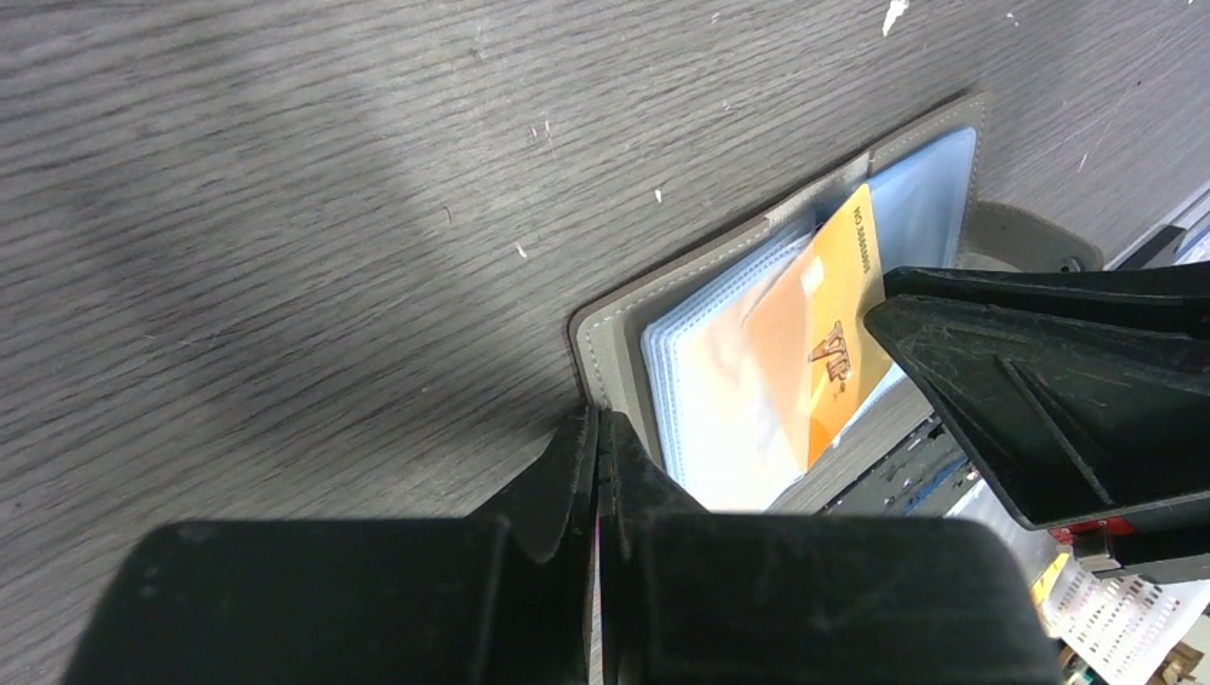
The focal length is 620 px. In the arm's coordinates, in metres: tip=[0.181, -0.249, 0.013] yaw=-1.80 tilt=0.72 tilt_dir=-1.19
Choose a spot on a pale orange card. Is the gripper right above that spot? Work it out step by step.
Pale orange card: pixel (821, 360)
Spot straight below the gripper: (585, 414)
Offset right in the picture ≈ 0.078 m
Offset up in the picture ≈ -0.004 m
Picture right, in the arm's axes = (cos(yaw), sin(yaw)) = (cos(-1.80), sin(-1.80)) = (-0.227, -0.974)
Picture up, in the arm's axes = (-sin(yaw), cos(yaw)) = (0.974, -0.227)
Move = offset right × picture right + offset up × picture up = 0.078 × (-0.227, -0.974) + (-0.004) × (0.974, -0.227) = (-0.022, -0.075) m
Goal = tip + move = (0.181, -0.249) + (-0.022, -0.075) = (0.159, -0.324) m
Length of the move = √((-0.022)² + (-0.075)²) = 0.078 m
Lined up (within 0.02 m)? 0.078 ≥ 0.02, so no
